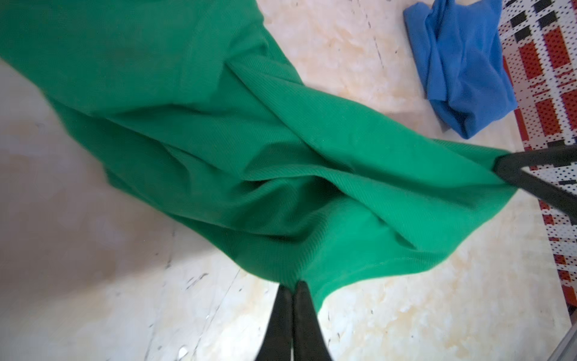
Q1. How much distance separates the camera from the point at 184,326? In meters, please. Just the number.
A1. 0.144

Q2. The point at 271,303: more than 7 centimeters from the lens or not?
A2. Yep.

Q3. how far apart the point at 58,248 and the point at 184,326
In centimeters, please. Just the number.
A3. 9.1

